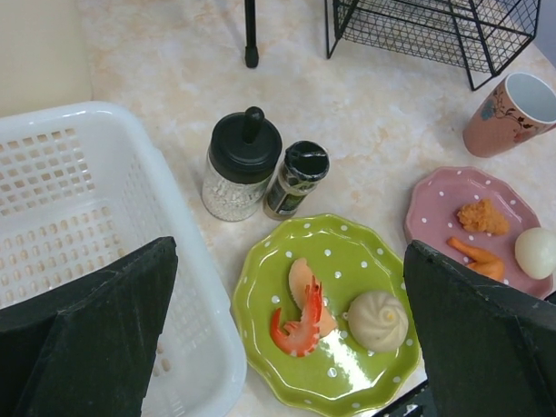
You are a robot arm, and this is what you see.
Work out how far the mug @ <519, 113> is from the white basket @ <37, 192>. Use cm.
The actual distance between the mug @ <519, 113> and the white basket @ <37, 192> is close to 52.0cm.
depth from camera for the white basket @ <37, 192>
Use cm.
The distance from the camera to the white basket @ <37, 192> is 34.8cm.
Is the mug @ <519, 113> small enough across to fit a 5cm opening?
No
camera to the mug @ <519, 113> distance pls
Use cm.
Judging by eye, the mug @ <519, 113> is 46.2cm from the camera.
